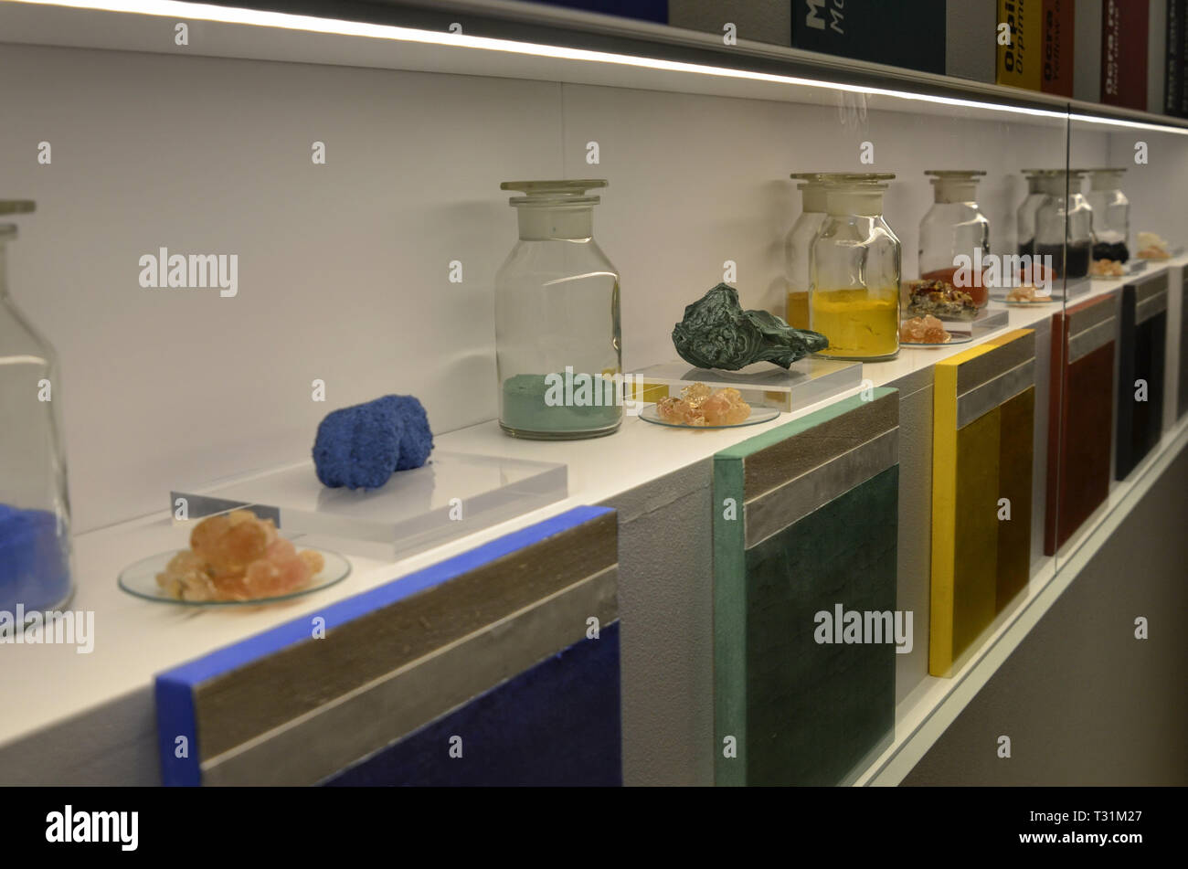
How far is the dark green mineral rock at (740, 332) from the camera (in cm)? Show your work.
Endpoints: (671, 334), (828, 346)
Actual span ≈ 18.2 cm
Span in pixels = √((828 − 671)² + (346 − 334)²) = 157 px
Focal length ≈ 1210 px
Depth = focal length × actual span ÷ span in pixels = 1210 × 18.2 ÷ 157 = 140.3 cm
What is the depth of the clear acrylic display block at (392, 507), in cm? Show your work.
Endpoints: (174, 520), (568, 485)
Actual span ≈ 29.3 cm
Span in pixels = √((568 − 174)² + (520 − 485)²) = 396 px
Depth = focal length × actual span ÷ span in pixels = 1210 × 29.3 ÷ 396 = 89.5 cm
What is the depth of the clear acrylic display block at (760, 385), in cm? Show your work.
Endpoints: (628, 382), (862, 378)
Actual span ≈ 26.8 cm
Span in pixels = √((862 − 628)² + (382 − 378)²) = 234 px
Depth = focal length × actual span ÷ span in pixels = 1210 × 26.8 ÷ 234 = 138.6 cm
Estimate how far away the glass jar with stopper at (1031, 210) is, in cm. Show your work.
Endpoints: (1038, 169), (1025, 255)
Actual span ≈ 18.9 cm
Span in pixels = √((1038 − 1025)² + (255 − 169)²) = 87 px
Depth = focal length × actual span ÷ span in pixels = 1210 × 18.9 ÷ 87 = 262.9 cm
